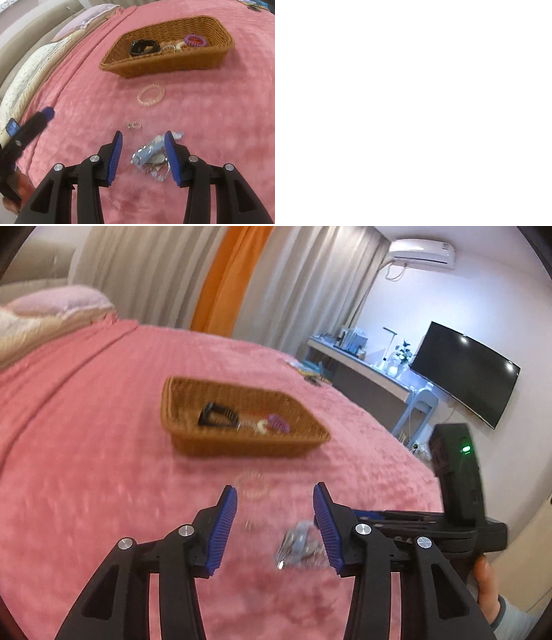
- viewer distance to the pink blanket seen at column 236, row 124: 13.5 centimetres
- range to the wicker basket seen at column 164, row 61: 21.1 centimetres
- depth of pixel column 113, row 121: 23.8 centimetres
